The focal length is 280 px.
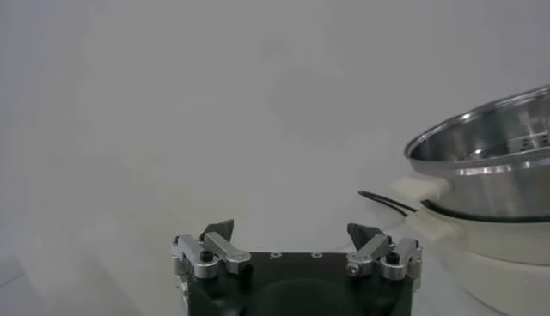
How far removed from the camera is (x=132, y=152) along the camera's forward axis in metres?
0.602

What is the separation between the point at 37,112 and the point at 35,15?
195 mm

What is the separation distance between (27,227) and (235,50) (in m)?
0.590

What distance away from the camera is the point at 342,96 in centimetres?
61.9

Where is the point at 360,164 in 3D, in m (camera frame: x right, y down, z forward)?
(0.189, 0.012, 0.637)

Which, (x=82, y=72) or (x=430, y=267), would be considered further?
(x=82, y=72)

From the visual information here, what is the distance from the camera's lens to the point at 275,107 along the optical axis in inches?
24.10

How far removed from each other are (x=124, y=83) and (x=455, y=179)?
0.618 meters

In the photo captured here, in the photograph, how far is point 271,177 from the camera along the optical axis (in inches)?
24.69

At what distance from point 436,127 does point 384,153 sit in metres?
0.150

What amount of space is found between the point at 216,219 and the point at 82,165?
30.5cm

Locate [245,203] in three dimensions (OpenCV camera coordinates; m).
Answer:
(-0.069, 0.097, 0.629)

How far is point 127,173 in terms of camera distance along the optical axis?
0.605 metres

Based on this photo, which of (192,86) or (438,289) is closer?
(438,289)

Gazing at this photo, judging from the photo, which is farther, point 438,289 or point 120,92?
point 120,92

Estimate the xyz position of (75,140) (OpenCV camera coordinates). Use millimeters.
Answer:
(-426, -40, 592)

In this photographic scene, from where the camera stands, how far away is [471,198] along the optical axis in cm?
33.1

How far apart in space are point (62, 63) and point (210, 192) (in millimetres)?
406

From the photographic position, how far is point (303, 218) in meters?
0.643

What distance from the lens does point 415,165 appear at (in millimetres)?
393

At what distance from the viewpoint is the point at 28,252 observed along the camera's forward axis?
0.608 meters
